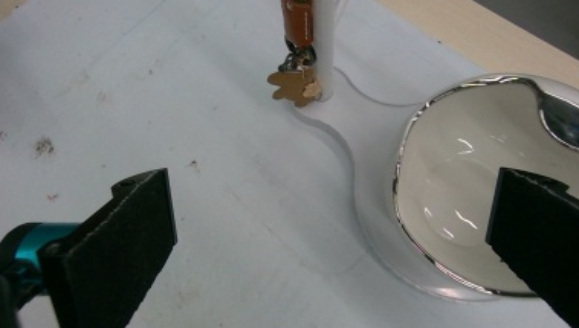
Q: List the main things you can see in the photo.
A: Shiny-rimmed bowl, keychain-like item, white surface, black gripper jaws
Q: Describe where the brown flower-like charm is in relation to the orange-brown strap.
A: The charm is next to the end of the strap, by a metal fitting.
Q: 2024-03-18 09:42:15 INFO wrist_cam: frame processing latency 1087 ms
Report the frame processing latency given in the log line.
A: The frame processing latency is 1087 ms.
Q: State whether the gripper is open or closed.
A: The gripper is open, with its two black jaws spread apart.
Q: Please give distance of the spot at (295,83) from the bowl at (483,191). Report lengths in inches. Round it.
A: 7 in
